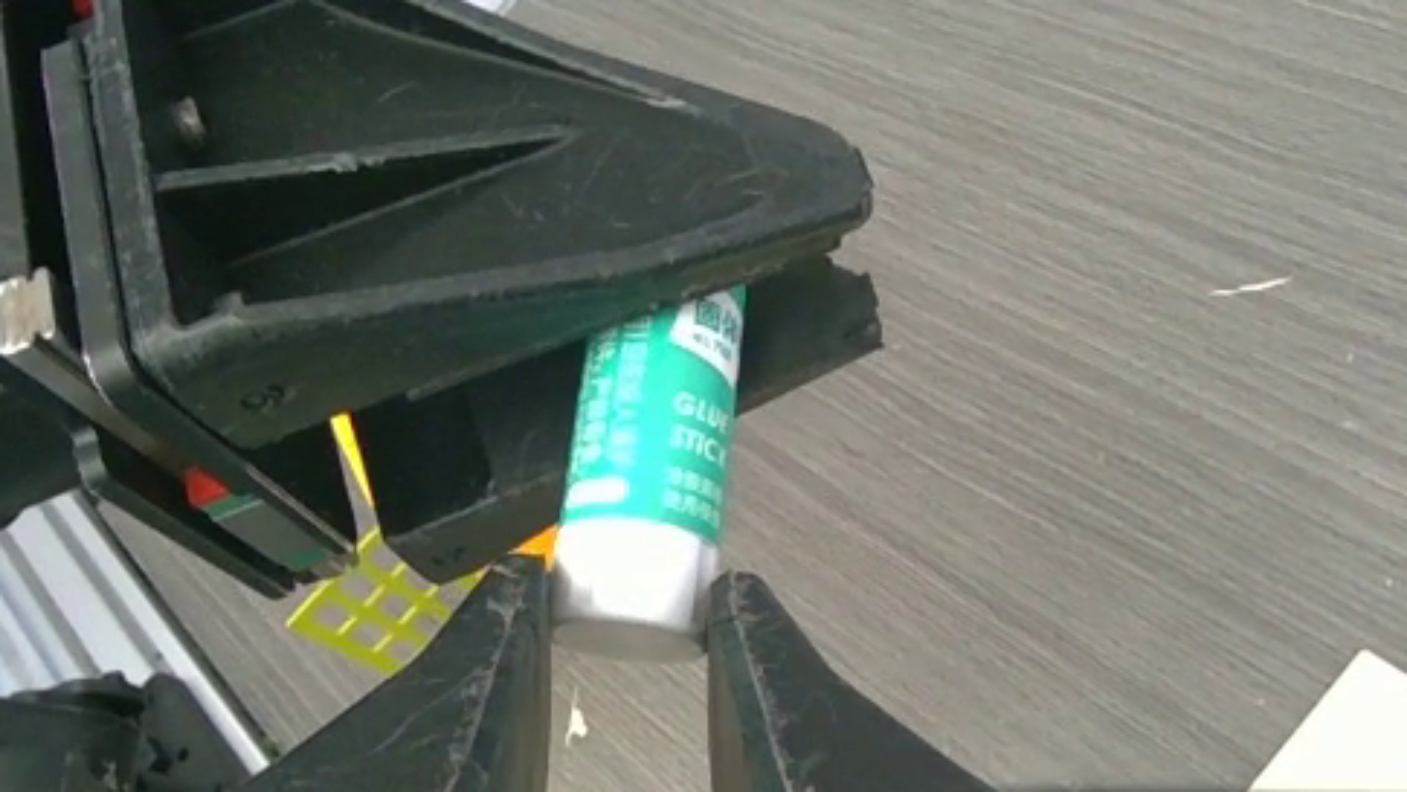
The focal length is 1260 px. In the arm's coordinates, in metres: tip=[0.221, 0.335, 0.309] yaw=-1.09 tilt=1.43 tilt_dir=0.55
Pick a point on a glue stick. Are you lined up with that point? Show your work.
Glue stick: at (657, 401)
Spot straight below the gripper: (629, 599)
Offset right in the image ≈ 0.011 m
Offset up in the image ≈ 0.016 m
Image right, in the arm's axes = (cos(yaw), sin(yaw)) = (cos(-1.09), sin(-1.09)) = (0.462, -0.887)
Image up, in the arm's axes = (-sin(yaw), cos(yaw)) = (0.887, 0.462)
Move = offset right · image right + offset up · image up = 0.011 · (0.462, -0.887) + 0.016 · (0.887, 0.462) = (0.019, -0.002) m
Goal = tip + move = (0.221, 0.335) + (0.019, -0.002) = (0.240, 0.333) m
Distance to move = √(0.019² + (-0.002)²) = 0.019 m
Lined up (within 0.02 m)? 0.019 < 0.02, so yes
